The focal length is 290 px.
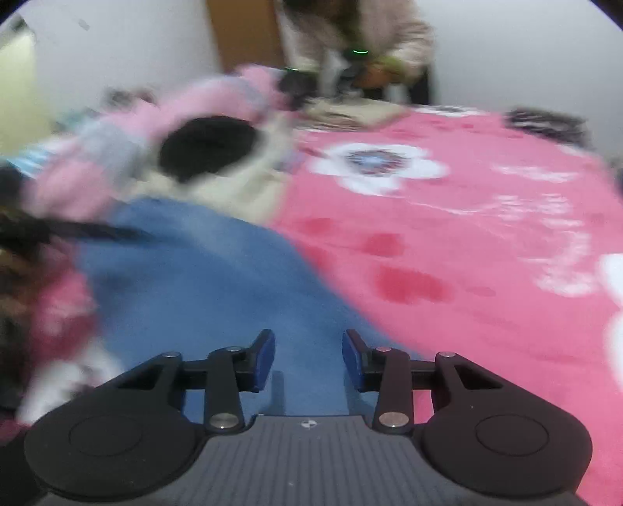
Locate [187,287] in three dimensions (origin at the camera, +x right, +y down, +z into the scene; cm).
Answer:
(-12.6, 2.1, 27.9)

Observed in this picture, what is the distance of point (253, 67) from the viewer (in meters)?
1.009

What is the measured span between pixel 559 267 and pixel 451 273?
13.0 cm

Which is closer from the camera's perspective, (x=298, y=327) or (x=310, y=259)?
(x=298, y=327)

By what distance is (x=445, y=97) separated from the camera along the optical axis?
125.8cm

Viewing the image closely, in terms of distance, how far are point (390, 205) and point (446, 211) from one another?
0.076 meters

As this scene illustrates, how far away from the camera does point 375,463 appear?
4.5cm

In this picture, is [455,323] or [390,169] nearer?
[455,323]

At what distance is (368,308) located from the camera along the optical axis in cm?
25.1

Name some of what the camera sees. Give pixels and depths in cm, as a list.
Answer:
- pink bedcover (447, 252): 28.2 cm
- black garment (206, 151): 45.5 cm

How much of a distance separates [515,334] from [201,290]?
0.289 meters

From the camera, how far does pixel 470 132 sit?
1.874ft

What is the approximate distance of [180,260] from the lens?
12.03 inches

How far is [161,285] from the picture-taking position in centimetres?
28.3

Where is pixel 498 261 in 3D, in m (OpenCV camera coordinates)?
(0.193, -0.005, 0.253)

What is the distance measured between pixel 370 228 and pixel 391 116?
1.639ft

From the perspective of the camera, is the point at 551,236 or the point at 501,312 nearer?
the point at 501,312

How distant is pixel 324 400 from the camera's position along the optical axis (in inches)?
6.91
